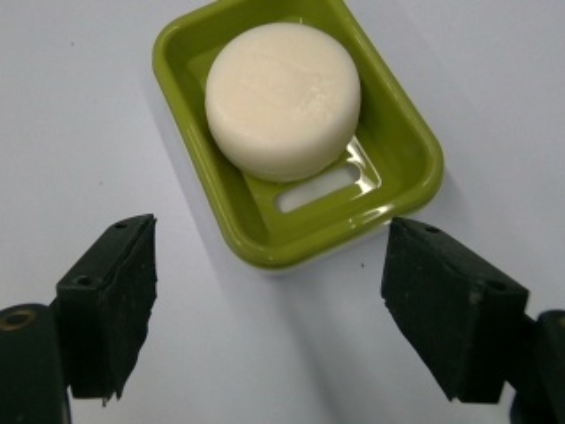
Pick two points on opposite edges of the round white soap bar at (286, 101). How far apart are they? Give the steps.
Physical size: about 6.3 cm
Edges: (205, 101), (361, 101)
Size in the image = 361 - 205 = 156 px
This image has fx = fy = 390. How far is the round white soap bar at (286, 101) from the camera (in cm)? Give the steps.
Depth = focal length * physical size / size in the image = 390 * 6.3 / 156 = 15.8 cm
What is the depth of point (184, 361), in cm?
17.3
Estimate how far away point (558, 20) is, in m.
0.20
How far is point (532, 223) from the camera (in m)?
0.17
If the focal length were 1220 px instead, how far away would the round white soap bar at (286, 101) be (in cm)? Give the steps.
Depth = focal length * physical size / size in the image = 1220 * 6.3 / 156 = 49.3 cm
